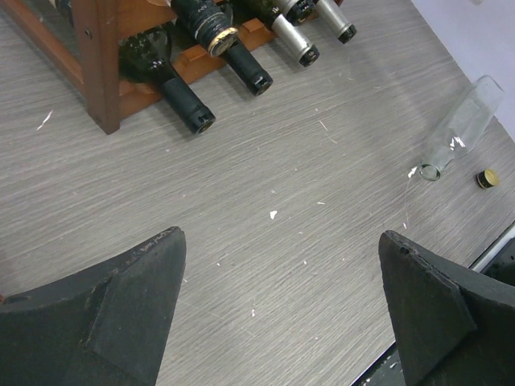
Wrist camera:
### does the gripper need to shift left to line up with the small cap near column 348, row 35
No

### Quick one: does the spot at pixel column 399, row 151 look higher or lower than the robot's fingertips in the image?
The spot at pixel column 399, row 151 is higher in the image.

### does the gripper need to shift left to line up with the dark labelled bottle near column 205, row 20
Yes

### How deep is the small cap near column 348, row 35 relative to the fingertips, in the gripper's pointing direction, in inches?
16.6 in more.

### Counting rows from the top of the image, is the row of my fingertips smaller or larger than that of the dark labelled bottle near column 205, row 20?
The row number is larger for the fingertips.

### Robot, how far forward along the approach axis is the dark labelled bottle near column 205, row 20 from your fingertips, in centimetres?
About 17.7 cm, forward only.

